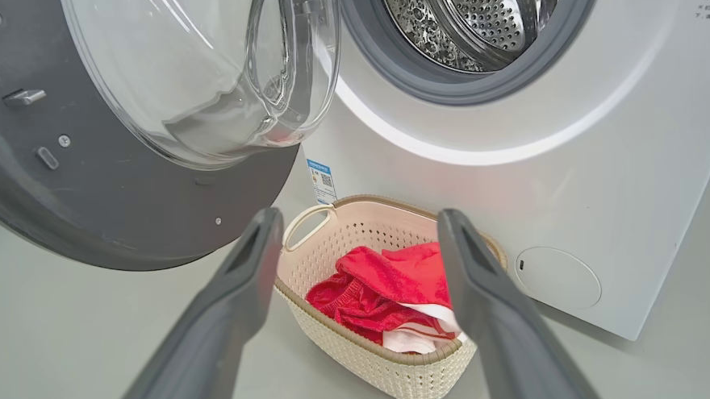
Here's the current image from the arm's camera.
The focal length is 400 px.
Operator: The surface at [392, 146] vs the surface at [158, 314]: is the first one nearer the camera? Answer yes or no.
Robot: Yes.
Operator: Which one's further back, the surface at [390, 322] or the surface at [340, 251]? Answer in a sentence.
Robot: That's the surface at [340, 251].
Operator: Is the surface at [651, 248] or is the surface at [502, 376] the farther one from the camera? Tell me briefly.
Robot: Farther: the surface at [651, 248]
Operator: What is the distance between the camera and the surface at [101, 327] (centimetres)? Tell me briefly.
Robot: Somewhere near 66.6 centimetres.
